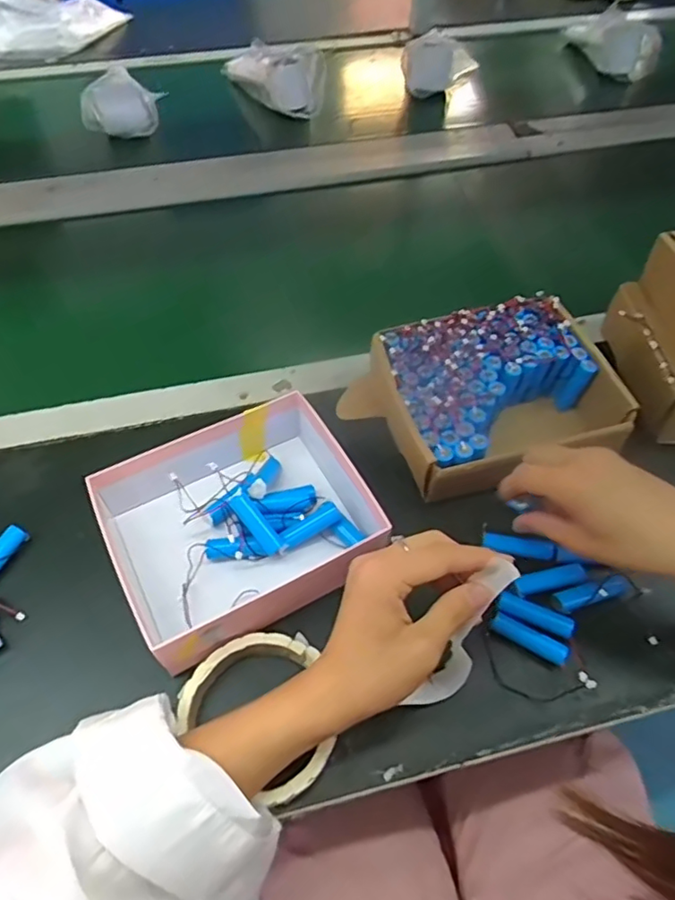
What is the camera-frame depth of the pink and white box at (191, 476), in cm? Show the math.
Edges: (119, 582), (354, 464)
Real size across the line of sight: about 18.7 cm
Size in pixels = sqrt((354 - 119)^2 + (582 - 464)^2) = 263 px
Focal length: about 590 px
Depth = focal length * real size / size in pixels = 590 * 18.7 / 263 = 42.0 cm
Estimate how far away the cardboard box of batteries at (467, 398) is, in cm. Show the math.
Edges: (341, 419), (591, 343)
Real size across the line of sight: about 21.5 cm
Size in pixels = sqrt((591 - 341)^2 + (419 - 343)^2) = 261 px
Depth = focal length * real size / size in pixels = 590 * 21.5 / 261 = 48.6 cm
